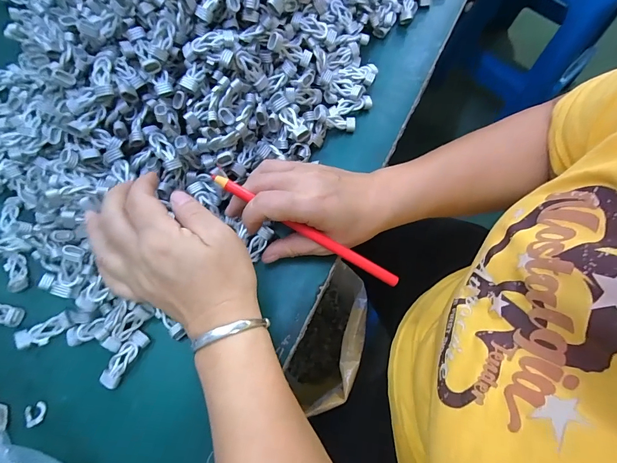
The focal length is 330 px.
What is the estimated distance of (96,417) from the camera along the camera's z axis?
26.5 centimetres

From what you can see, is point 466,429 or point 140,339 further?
point 140,339

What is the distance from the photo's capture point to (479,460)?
16.1 cm

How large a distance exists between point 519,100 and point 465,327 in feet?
3.68

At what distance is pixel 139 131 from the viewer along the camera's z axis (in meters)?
0.28

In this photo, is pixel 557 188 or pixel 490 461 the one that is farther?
pixel 557 188

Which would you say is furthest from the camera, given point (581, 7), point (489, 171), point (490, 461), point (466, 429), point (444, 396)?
point (581, 7)

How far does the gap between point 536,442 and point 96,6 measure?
45.4 cm

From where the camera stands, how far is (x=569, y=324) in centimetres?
16.5

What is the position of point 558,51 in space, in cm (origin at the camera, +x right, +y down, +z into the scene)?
(68.8, -49.5, 91.8)

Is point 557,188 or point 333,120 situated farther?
point 333,120

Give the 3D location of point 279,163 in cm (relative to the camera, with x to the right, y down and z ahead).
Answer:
(-2.4, -5.7, 27.6)

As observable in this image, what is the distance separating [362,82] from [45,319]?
37.0 cm

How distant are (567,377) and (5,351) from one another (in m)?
0.40

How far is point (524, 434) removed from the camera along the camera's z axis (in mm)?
151

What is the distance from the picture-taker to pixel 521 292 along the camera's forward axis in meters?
0.20

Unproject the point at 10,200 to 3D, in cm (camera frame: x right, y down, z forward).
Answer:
(-28.4, -2.9, 31.8)

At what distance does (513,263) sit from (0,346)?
403 mm

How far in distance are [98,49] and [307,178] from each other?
229 mm

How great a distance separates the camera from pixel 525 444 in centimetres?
14.7

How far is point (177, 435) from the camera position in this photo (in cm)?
26.6

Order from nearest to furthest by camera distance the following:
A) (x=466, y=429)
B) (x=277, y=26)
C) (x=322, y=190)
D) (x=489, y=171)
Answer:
(x=466, y=429), (x=322, y=190), (x=489, y=171), (x=277, y=26)

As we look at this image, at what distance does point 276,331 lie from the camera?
0.28 metres
